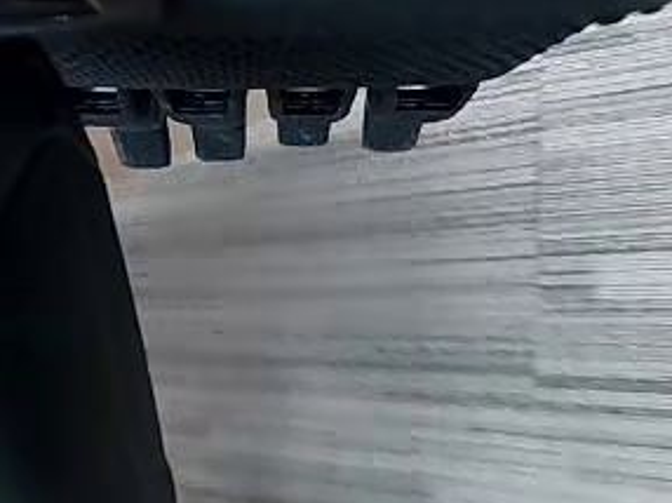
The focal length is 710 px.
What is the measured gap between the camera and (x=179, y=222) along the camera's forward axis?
2.746 ft

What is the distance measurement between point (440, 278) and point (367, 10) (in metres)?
0.618

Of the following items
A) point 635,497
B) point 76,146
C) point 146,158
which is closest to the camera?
point 76,146

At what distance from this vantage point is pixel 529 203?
0.649 metres

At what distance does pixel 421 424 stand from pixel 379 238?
7.24 inches

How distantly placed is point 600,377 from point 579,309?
0.058m

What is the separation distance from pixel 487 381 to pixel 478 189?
176 mm

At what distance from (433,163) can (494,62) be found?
628mm

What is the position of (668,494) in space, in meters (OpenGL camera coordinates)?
(0.250, -0.185, -0.554)

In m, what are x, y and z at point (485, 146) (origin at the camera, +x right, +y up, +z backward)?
(0.135, 0.095, -0.679)

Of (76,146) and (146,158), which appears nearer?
(76,146)

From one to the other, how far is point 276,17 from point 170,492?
0.049 metres

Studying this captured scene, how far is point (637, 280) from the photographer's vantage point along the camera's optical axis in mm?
595

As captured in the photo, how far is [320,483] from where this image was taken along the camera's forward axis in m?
0.689

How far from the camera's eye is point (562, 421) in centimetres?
60.0

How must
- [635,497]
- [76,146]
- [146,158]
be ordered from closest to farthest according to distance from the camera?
[76,146] → [146,158] → [635,497]

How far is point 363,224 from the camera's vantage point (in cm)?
72.2

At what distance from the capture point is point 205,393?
774mm

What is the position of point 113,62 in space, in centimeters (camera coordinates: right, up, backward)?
(-2.2, 1.8, -7.0)

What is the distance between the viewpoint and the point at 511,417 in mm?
619

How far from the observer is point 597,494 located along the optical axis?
576mm

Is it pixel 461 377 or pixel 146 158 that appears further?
pixel 461 377

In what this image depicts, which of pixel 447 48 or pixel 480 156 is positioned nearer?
pixel 447 48
